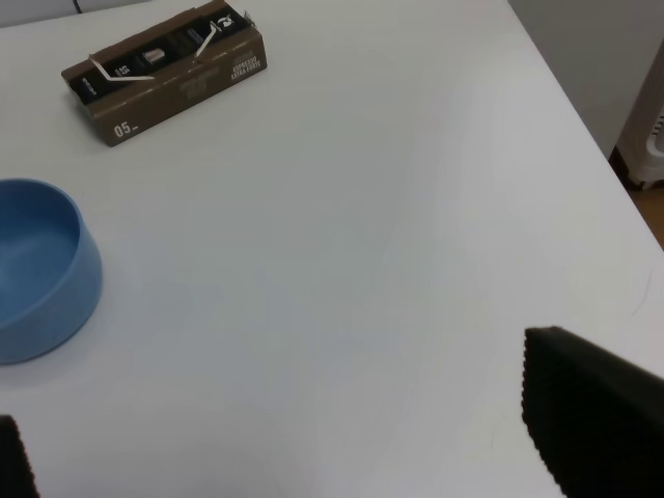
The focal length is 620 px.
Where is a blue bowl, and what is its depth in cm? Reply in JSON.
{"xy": [49, 254], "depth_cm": 42.1}
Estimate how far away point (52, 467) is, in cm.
34.0
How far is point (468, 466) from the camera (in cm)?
32.6
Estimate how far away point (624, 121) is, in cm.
88.9
